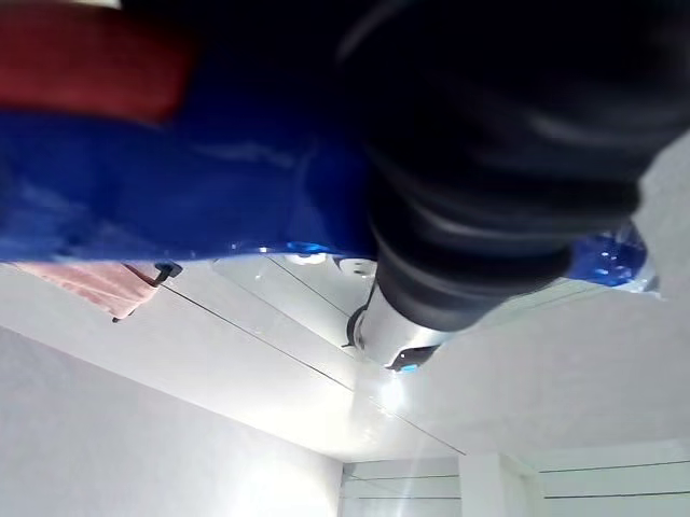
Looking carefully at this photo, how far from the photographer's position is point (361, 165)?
0.202ft

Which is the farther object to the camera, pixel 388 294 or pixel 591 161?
pixel 388 294

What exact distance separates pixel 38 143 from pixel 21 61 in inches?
0.46

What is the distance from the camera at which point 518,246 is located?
5.7cm

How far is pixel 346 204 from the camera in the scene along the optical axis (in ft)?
0.210

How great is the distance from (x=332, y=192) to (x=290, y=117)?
0.049ft

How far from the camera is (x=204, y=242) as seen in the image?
0.064m

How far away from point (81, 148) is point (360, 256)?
52 mm

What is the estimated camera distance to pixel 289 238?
0.215ft

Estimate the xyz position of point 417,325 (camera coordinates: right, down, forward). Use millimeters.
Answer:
(15, 13, 77)

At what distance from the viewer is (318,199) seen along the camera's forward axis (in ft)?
0.208

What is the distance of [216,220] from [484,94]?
51 millimetres

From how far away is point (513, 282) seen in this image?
0.197 feet

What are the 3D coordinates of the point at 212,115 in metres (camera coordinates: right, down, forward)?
(-0.024, -0.026, 0.054)

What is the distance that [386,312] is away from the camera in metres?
0.080

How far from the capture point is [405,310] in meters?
0.073

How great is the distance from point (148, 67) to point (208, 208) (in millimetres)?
23

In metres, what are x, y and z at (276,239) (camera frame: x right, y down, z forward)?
(-0.016, -0.006, 0.066)

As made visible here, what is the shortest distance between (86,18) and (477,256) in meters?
0.072
